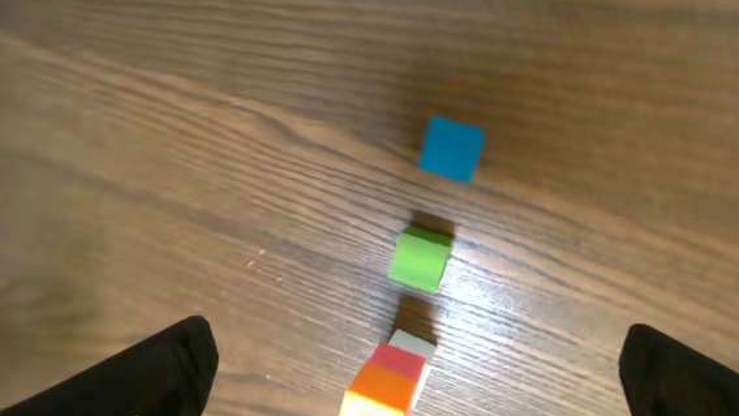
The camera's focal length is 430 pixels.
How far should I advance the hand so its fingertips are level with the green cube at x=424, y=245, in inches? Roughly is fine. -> 4 inches
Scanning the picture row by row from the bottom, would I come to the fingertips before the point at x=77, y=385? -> No
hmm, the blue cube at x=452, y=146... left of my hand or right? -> Right
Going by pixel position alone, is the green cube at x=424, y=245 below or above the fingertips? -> Above
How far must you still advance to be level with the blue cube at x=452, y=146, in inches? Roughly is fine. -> 5 inches
